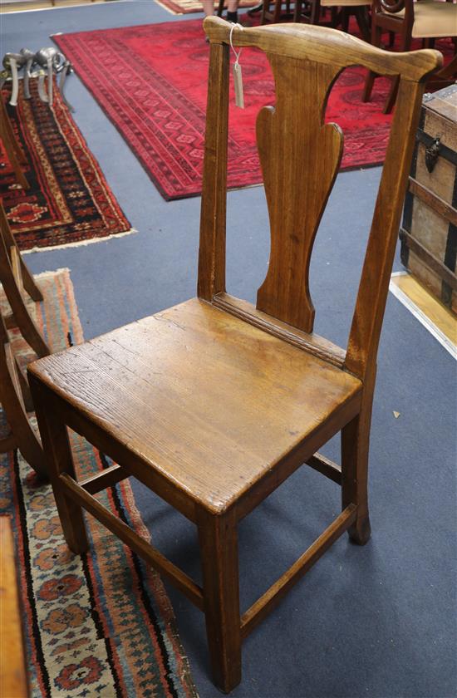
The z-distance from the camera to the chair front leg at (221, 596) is one hundred sixty-three centimetres.
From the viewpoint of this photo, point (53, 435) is one hundred eighty-seven centimetres away.
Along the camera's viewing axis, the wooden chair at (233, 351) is one hundred eighty-two centimetres out.
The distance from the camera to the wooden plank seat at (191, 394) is one hundred seventy-four centimetres.
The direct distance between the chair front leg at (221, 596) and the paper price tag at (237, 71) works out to eighty-five centimetres.
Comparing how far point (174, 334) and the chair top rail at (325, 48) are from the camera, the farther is point (174, 334).
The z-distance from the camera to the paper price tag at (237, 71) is one hundred eighty centimetres.
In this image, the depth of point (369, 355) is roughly one hundred seventy-five centimetres.
